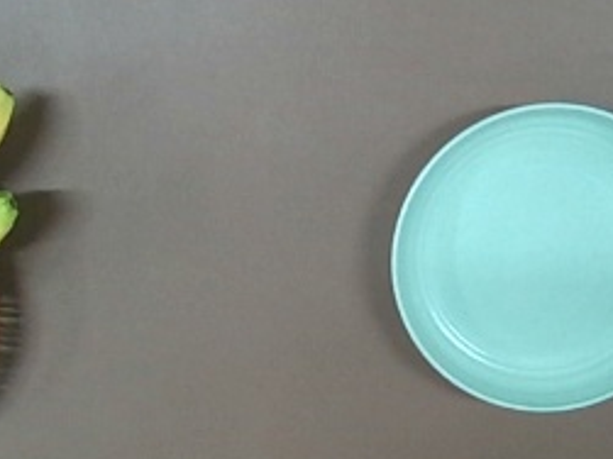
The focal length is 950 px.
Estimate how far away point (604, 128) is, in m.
0.585
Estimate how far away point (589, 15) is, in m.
0.589
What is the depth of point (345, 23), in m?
0.588
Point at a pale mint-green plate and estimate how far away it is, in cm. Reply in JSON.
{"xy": [553, 235], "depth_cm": 61.1}
